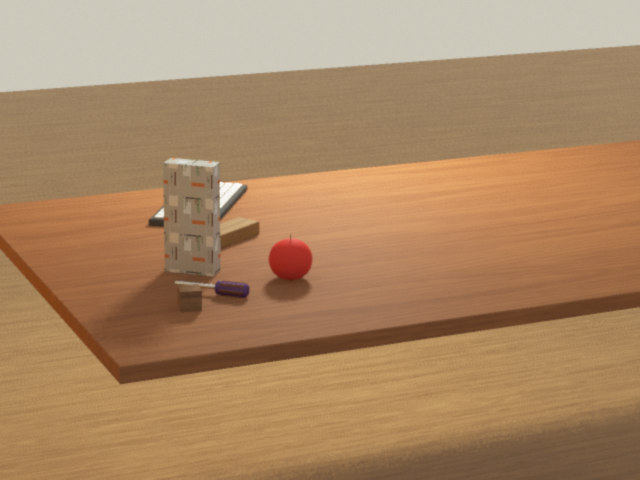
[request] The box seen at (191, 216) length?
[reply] 0.21 meters
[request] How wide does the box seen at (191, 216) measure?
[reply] 0.10 meters
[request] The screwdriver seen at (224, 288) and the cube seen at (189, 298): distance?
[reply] 0.09 meters
